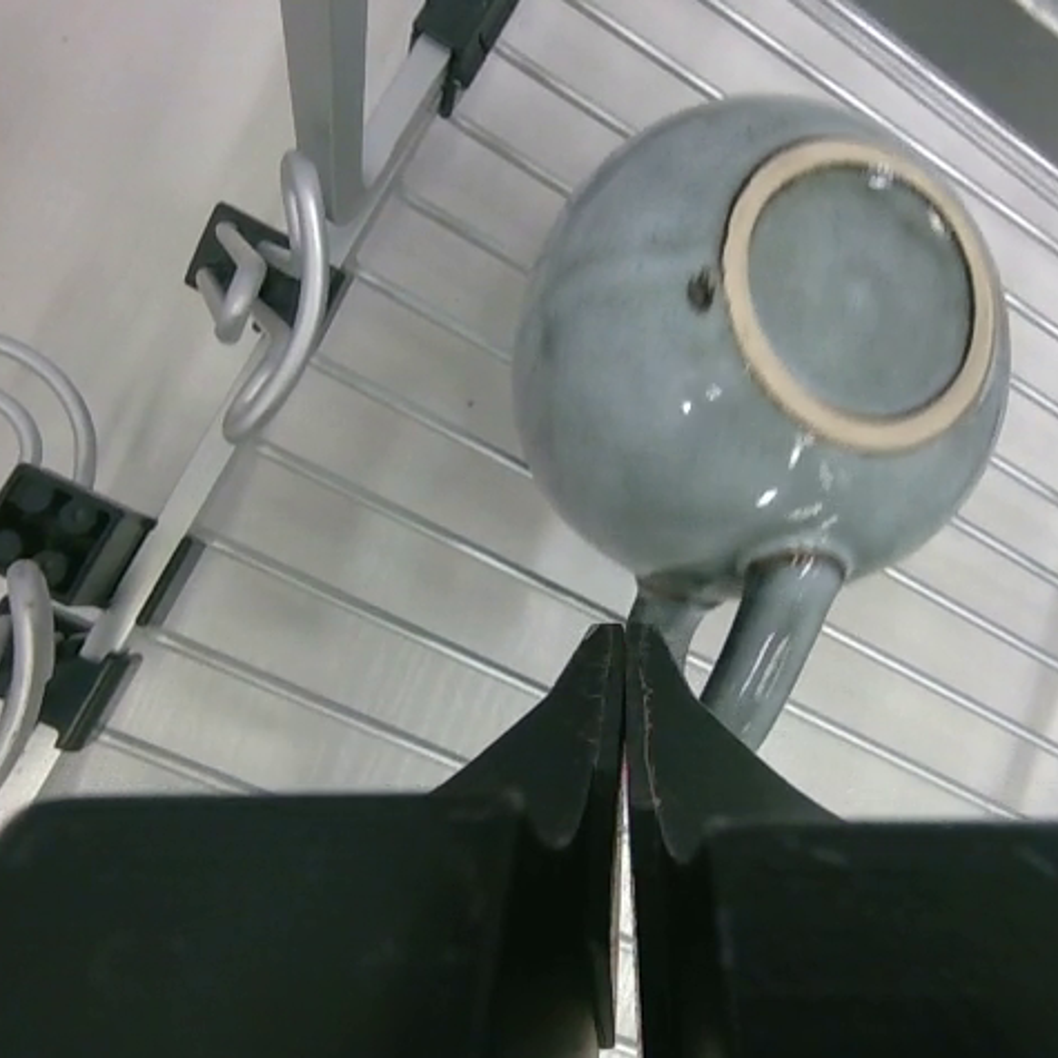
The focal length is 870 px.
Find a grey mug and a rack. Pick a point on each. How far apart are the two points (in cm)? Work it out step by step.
Grey mug: pixel (765, 344), depth ≈ 13.5 cm
Rack: pixel (388, 595), depth ≈ 24.6 cm
Gap across the image ≈ 9.9 cm
Depth gap = 24.6 - 13.5 = 11.1 cm
Total distance = √(gap across the image² + depth gap²) = √(9.9² + 11.1²) = 14.9 cm
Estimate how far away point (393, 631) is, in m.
0.246
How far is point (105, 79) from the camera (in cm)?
23.2
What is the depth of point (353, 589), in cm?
24.3
